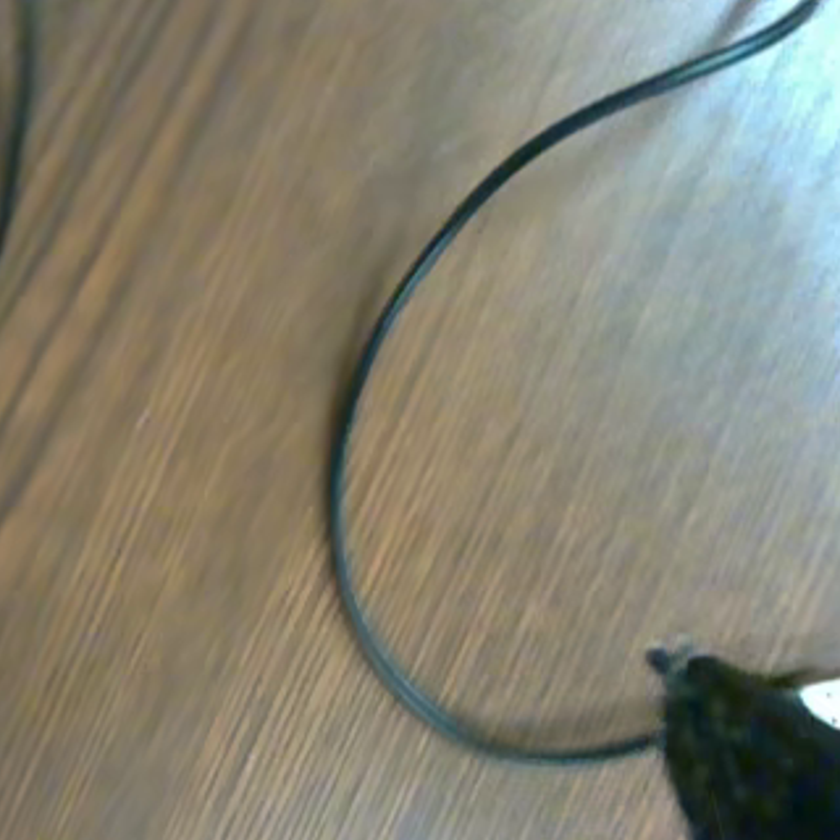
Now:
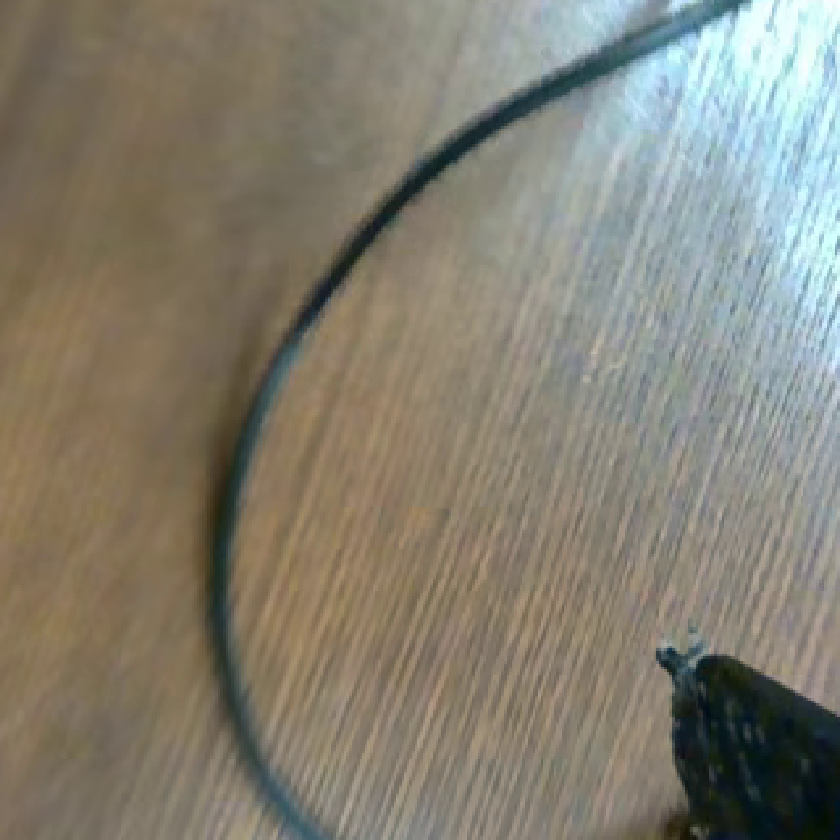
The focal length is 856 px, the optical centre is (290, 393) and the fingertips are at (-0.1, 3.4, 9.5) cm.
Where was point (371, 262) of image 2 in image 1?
[472, 231]
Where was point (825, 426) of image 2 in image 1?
[834, 391]
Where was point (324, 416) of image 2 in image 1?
[426, 348]
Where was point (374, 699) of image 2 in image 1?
[448, 573]
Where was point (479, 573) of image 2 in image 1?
[538, 483]
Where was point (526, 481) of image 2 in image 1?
[581, 414]
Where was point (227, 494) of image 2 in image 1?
[348, 401]
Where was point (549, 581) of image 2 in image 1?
[595, 495]
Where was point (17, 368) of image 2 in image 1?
[196, 296]
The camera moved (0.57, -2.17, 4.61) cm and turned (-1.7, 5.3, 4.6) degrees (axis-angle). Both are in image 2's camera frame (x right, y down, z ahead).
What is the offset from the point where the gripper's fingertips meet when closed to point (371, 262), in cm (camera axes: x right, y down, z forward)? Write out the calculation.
Match in image 1: (472, 231)
Lens distortion: small
Without the rotation = (472, 231) rotated by (1.7, -5.3, -4.6) degrees = (377, 196)
Disparity in y = 196 - 262 = -66 px
Pixels from centre = 196 - 393 = -197 px
Depth = (focal length * move down - pixels from centre * move ahead) / disparity = (856 * (-2.17) - (-197) * 4.61) / (-66) = (-1857.52 - (-908.17)) / (-66) = -949.35 / (-66) = 14.4 cm
Right of the camera = (x - centre x) * depth / focal length = (371 - 290) * 14.4 / 856 = 1.4 cm
Down from the camera = (y - centre y) * depth / focal length = (262 - 393) * 14.4 / 856 = -2.2 cm
Offset = (right, down, depth) - fingertips = (1.4, -2.2, 14.4) - (-0.1, 3.4, 9.5) = (1.5, -5.6, 4.9) cm
Would closing now pinch that exact spot? no
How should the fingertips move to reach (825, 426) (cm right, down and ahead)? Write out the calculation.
Match in image 1: (834, 391)
Lens distortion: small
Without the rotation = (834, 391) rotated by (1.7, -5.3, -4.6) degrees = (727, 328)
Disparity in x = 727 - 825 = -98 px
Pixels from centre = 727 - 290 = 437 px
Depth = (focal length * move right - pixels from centre * move ahead) / disparity = (856 * 0.57 - 437 * 4.61) / (-98) = (487.92 - 2014.57) / (-98) = -1526.65 / (-98) = 15.6 cm
Right of the camera = (x - centre x) * depth / focal length = (825 - 290) * 15.6 / 856 = 9.8 cm
Down from the camera = (y - centre y) * depth / focal length = (426 - 393) * 15.6 / 856 = 0.6 cm
Offset = (right, down, depth) - fingertips = (9.8, 0.6, 15.6) - (-0.1, 3.4, 9.5) = (9.9, -2.8, 6.1) cm
Would closing now pinch that exact spot? no
